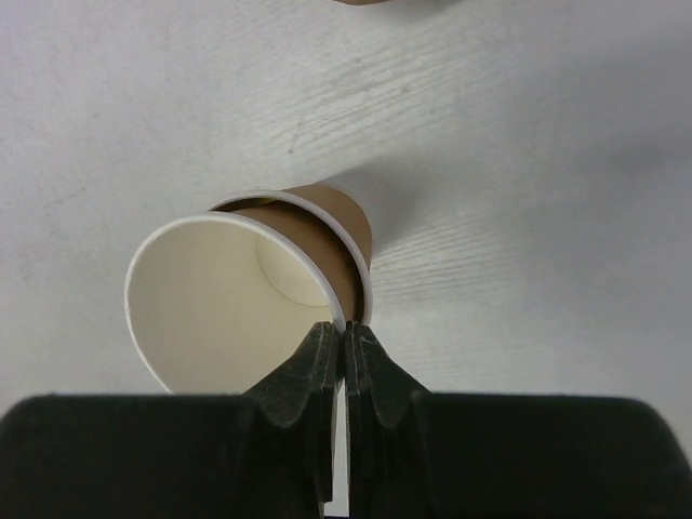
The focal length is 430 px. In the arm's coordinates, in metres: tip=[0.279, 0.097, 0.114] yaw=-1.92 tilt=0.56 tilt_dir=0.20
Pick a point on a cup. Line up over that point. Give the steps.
Cup: at (229, 285)
Where the gripper would land: (351, 287)
Error right in the image ~ -0.063 m
Error up in the image ~ -0.016 m
Image right, in the arm's axes = (cos(yaw), sin(yaw)) = (cos(-1.92), sin(-1.92)) = (-0.342, -0.940)
Image up, in the arm's axes = (-sin(yaw), cos(yaw)) = (0.940, -0.342)
Move = error right * image right + error up * image up = -0.063 * (-0.342, -0.940) + (-0.016) * (0.940, -0.342) = (0.007, 0.065) m
Goal = tip + move = (0.279, 0.097) + (0.007, 0.065) = (0.286, 0.162) m
Length of the move = sqrt(0.007**2 + 0.065**2) = 0.065 m
Already lined up (within 0.02 m)? 0.065 >= 0.02, so no
